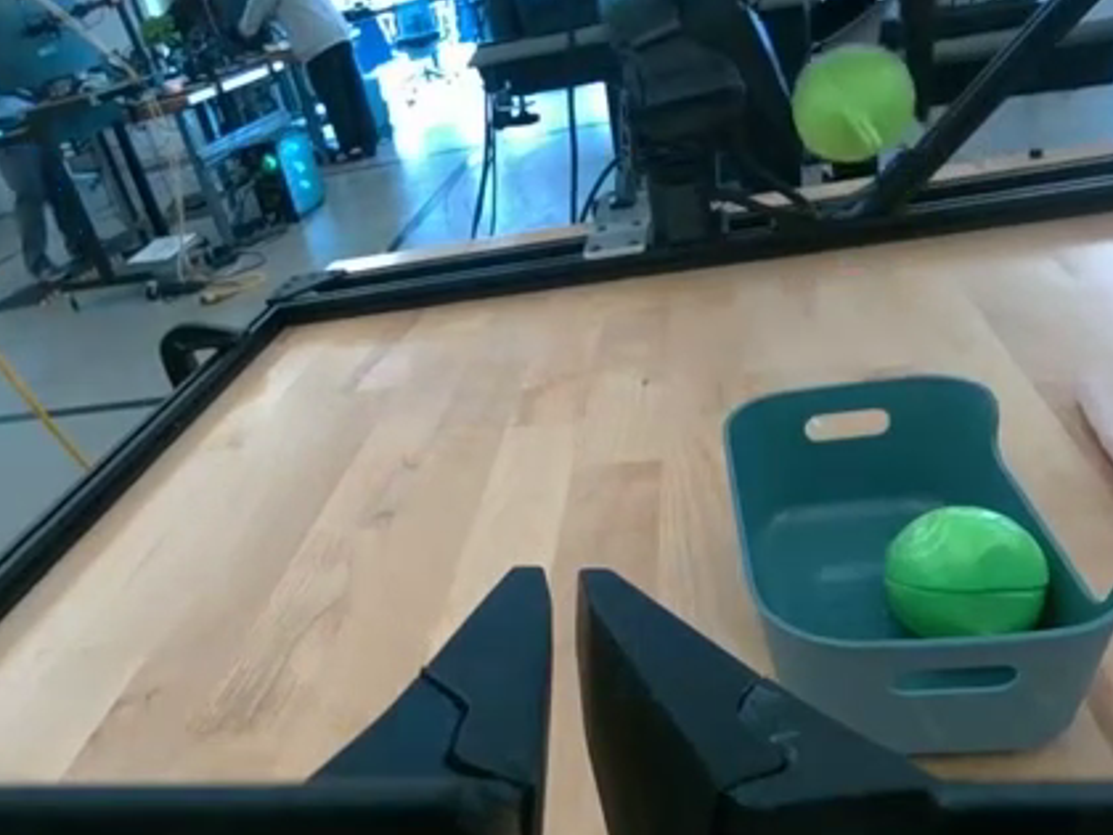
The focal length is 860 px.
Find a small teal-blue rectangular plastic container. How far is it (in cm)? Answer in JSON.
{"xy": [939, 695], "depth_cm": 25.2}
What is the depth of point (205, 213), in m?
4.26
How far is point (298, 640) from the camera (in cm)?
40.0
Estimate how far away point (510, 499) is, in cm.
46.7
